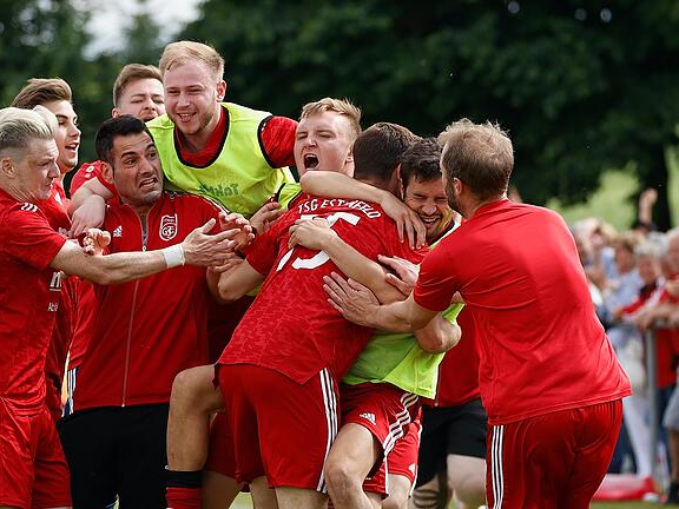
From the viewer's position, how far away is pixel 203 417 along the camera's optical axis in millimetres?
14088

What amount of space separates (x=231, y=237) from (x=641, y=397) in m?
14.5

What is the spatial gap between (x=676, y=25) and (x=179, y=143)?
3709 cm

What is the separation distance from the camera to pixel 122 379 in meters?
14.8

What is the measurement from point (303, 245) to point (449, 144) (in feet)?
3.08

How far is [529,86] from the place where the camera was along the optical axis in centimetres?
5130

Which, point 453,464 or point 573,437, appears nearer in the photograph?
point 573,437

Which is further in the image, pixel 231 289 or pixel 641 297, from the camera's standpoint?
pixel 641 297

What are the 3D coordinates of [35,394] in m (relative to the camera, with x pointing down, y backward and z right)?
(0.68, -14.00, -1.47)

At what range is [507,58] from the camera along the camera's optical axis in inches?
2040

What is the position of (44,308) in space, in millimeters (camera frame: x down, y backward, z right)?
(260, -13996, -1430)

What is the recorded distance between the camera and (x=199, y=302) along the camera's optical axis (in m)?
15.0

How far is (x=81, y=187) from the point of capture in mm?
14988

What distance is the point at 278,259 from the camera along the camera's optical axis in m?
13.6

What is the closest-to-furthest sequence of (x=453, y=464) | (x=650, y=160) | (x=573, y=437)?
(x=573, y=437), (x=453, y=464), (x=650, y=160)

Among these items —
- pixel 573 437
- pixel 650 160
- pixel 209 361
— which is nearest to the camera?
pixel 573 437

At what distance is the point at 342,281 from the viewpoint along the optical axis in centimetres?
1314

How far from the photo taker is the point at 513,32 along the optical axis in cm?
5393

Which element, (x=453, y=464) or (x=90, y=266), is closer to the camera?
(x=90, y=266)

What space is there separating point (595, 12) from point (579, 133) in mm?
3208

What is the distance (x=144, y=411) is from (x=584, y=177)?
122 ft

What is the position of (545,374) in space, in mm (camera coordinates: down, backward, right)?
(527, -12724, 906)

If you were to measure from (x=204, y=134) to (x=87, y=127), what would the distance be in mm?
51440
